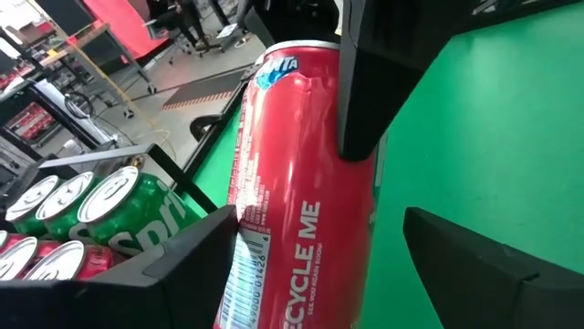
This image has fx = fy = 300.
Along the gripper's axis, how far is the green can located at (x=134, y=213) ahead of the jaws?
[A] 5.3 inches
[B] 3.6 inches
B

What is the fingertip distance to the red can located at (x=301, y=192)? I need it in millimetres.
15 millimetres

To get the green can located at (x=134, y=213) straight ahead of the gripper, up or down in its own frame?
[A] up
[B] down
B

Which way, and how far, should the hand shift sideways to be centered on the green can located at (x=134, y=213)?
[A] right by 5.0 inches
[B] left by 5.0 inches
B

